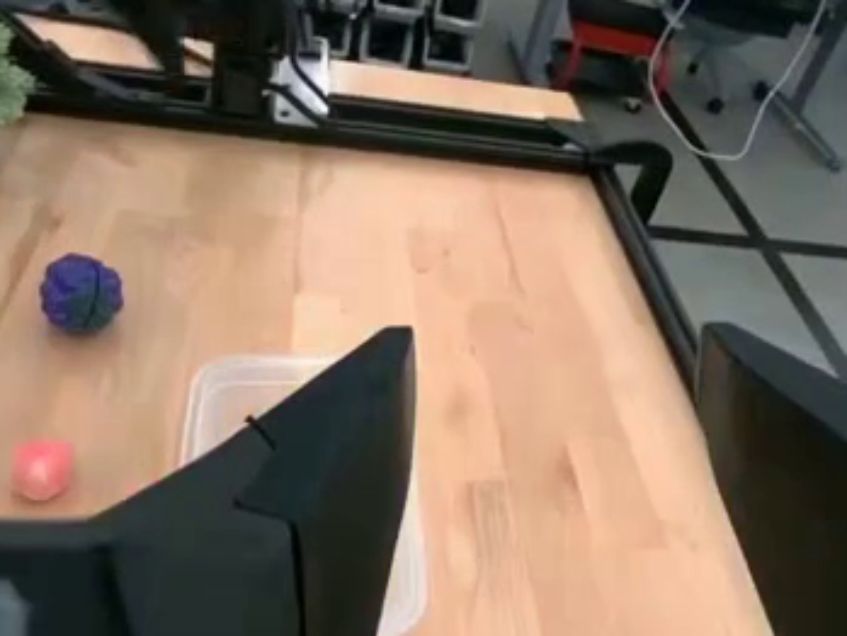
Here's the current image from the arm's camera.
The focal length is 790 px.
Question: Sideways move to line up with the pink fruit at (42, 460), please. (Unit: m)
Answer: Left by 0.245 meters

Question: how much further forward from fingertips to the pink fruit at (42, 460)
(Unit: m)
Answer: 0.251 meters

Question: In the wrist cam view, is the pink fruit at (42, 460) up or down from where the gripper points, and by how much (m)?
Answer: Down by 0.208 meters

